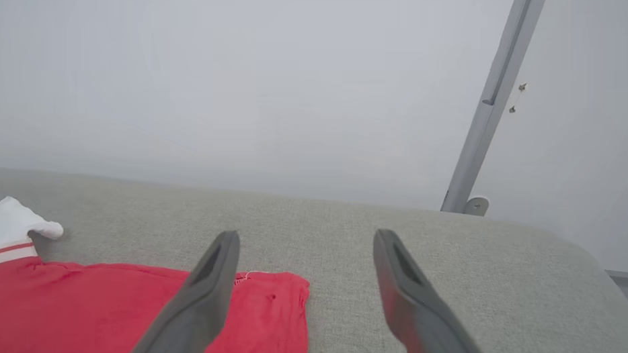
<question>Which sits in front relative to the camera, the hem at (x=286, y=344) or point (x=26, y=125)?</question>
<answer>The hem at (x=286, y=344) is nearer.</answer>
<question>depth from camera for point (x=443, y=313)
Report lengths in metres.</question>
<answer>Roughly 0.074m.</answer>
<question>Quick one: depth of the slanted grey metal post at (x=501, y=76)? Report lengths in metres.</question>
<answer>Its depth is about 0.583m.</answer>
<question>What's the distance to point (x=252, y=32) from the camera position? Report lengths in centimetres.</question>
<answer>Approximately 50.7cm.</answer>
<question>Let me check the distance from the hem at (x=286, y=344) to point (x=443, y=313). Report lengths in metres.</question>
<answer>Close to 0.225m.</answer>
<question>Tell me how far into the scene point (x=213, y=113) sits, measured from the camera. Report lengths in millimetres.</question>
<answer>Its depth is about 582mm.</answer>
